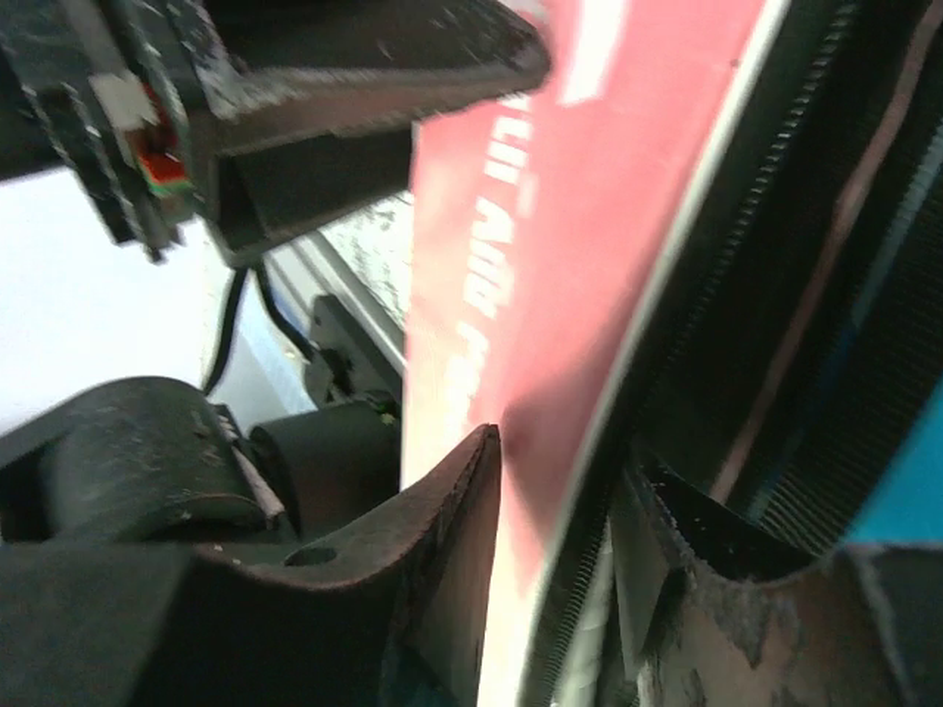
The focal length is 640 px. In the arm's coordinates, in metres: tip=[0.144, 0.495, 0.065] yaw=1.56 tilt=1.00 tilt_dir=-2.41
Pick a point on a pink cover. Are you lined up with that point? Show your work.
Pink cover: pixel (572, 192)
Going straight down, the gripper lands at: (552, 438)
Offset right in the image ≈ -0.001 m
Offset up in the image ≈ 0.056 m
Image right, in the arm's axes = (cos(yaw), sin(yaw)) = (cos(1.56), sin(1.56)) = (0.011, 1.000)
Image up, in the arm's axes = (-sin(yaw), cos(yaw)) = (-1.000, 0.011)
Move = offset right * image right + offset up * image up = -0.001 * (0.011, 1.000) + 0.056 * (-1.000, 0.011) = (-0.056, 0.000) m
Target = tip + move = (0.144, 0.495) + (-0.056, 0.000) = (0.088, 0.495) m
Distance to move = sqrt((-0.056)^2 + 0.000^2) = 0.056 m
Lined up (within 0.02 m)? 0.056 >= 0.02, so no
